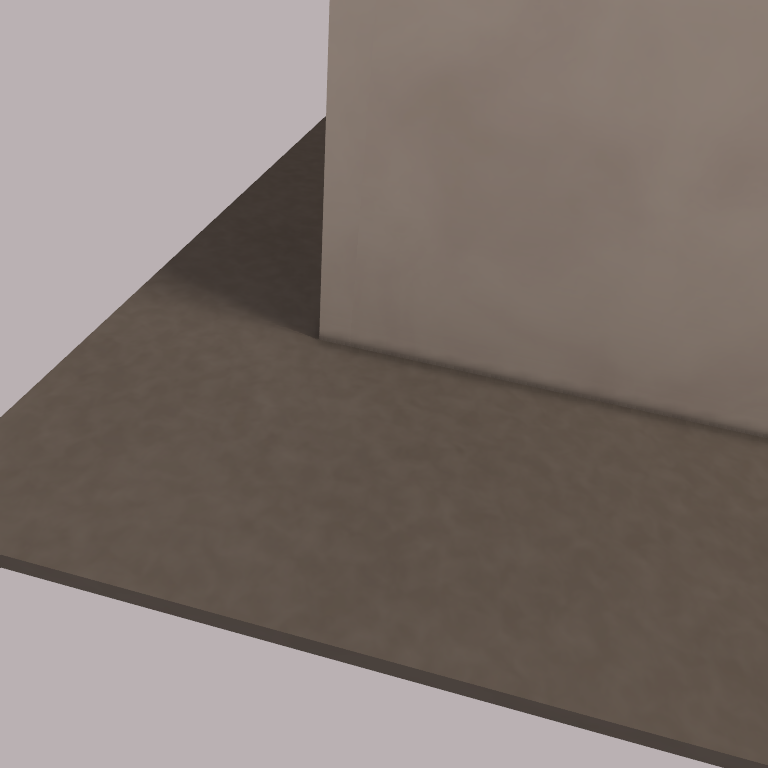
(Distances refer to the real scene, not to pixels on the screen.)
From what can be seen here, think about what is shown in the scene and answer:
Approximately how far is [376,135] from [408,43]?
0.163 meters

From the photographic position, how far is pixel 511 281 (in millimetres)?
1178

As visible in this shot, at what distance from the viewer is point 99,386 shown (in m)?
1.195

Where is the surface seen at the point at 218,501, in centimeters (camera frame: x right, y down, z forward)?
(-30.3, 21.5, 100.9)

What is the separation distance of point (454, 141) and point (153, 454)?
0.828m

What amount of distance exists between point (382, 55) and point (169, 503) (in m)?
0.878

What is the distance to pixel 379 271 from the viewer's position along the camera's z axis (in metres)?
1.233

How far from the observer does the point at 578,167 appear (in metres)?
1.004

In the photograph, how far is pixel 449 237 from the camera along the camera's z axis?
3.757ft

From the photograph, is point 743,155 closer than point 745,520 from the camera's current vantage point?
Yes

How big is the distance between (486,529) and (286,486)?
1.262 feet

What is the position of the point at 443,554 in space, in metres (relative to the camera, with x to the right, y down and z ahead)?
(0.105, 0.302, 0.975)

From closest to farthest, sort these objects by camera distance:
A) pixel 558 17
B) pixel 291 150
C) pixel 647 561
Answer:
pixel 558 17
pixel 647 561
pixel 291 150

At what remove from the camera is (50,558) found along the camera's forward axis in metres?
0.896

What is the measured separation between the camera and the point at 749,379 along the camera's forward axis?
3.951 feet

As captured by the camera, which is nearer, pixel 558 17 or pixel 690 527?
pixel 558 17

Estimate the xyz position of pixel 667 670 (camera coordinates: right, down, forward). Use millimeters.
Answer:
(444, 449, 863)

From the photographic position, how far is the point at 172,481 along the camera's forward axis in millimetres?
1031

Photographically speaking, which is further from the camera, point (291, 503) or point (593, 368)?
point (593, 368)

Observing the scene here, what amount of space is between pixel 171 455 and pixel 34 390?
14.20 inches

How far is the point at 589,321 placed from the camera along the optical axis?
3.933ft

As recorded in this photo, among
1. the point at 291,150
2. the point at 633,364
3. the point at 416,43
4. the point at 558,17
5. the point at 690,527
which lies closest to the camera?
the point at 558,17

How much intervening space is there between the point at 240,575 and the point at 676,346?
3.272ft
